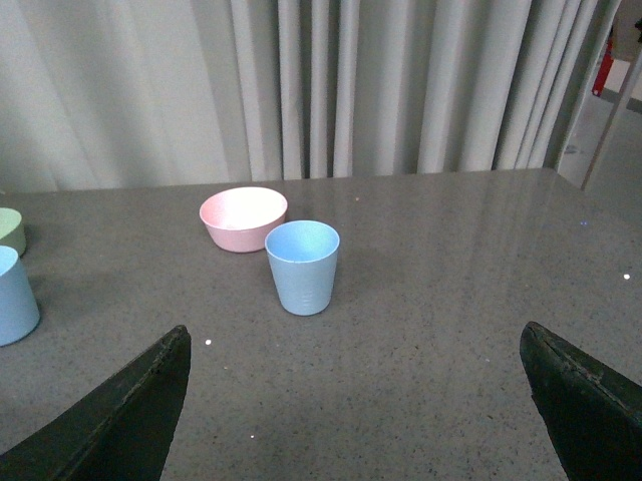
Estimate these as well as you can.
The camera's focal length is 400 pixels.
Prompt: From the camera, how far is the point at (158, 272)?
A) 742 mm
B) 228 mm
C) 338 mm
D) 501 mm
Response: D

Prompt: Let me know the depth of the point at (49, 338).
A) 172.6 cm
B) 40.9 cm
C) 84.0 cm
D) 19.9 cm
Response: B

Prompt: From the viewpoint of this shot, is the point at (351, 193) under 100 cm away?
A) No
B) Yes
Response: B

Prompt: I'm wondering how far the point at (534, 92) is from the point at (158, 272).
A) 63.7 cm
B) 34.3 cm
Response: A

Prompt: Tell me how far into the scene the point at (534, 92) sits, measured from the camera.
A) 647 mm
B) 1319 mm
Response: A

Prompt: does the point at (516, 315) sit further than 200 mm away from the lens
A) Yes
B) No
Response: A

